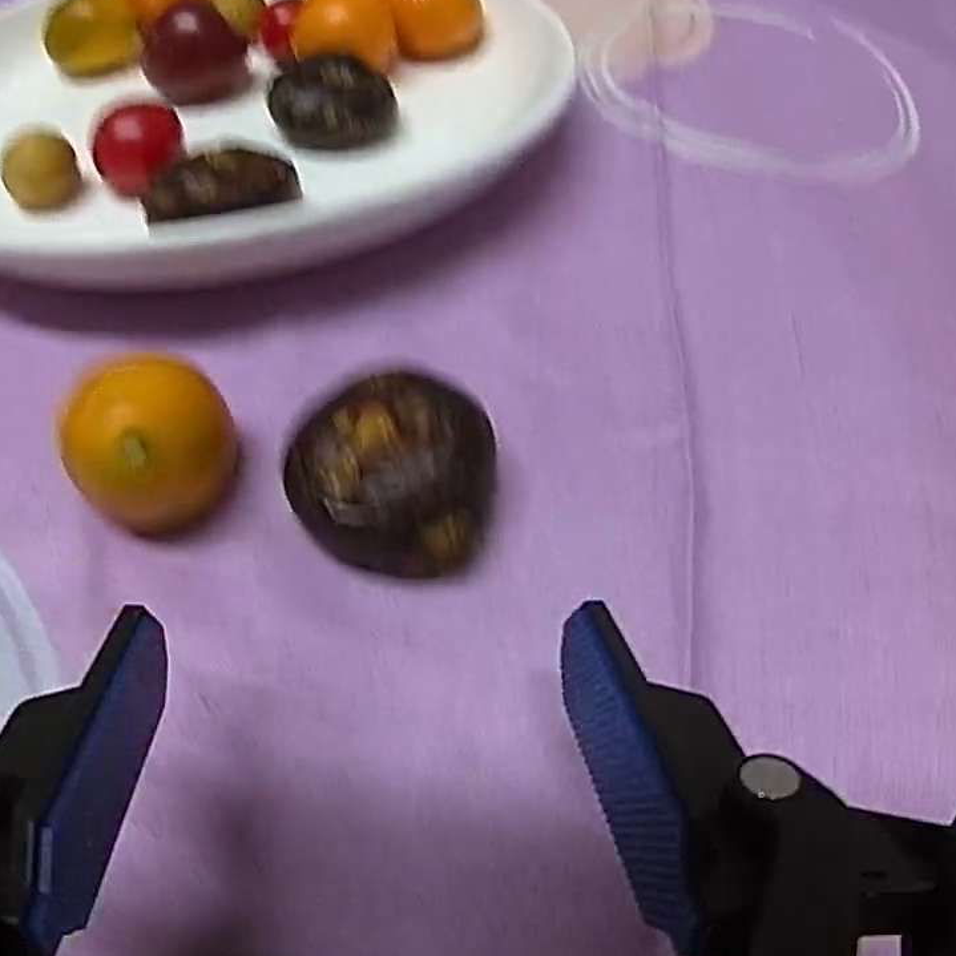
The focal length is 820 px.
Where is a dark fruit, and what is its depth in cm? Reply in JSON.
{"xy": [325, 105], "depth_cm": 24.8}
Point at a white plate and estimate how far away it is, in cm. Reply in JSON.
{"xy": [480, 111], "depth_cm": 27.3}
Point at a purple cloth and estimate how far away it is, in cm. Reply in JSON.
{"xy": [856, 375], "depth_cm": 19.2}
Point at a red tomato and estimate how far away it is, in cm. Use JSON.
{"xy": [140, 134], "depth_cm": 23.2}
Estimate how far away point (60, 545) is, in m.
0.173
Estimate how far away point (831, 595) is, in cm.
15.3
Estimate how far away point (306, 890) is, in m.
0.125
